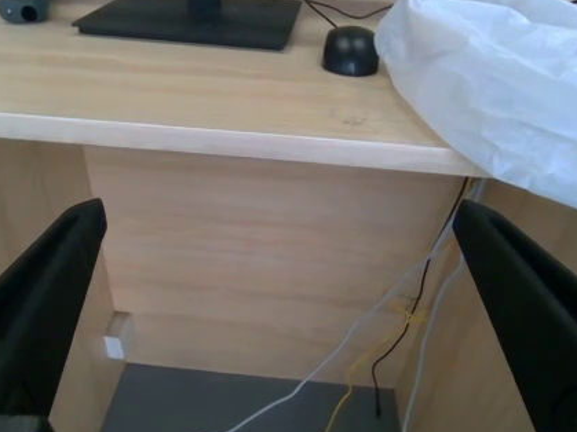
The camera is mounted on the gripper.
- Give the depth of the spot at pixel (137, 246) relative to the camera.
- 94 centimeters
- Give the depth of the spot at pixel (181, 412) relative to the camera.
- 107 centimeters
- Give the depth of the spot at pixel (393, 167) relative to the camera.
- 30 centimeters
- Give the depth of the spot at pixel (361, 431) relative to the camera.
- 108 centimeters
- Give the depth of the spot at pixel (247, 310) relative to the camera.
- 103 centimeters
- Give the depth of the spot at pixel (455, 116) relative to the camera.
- 28 centimeters
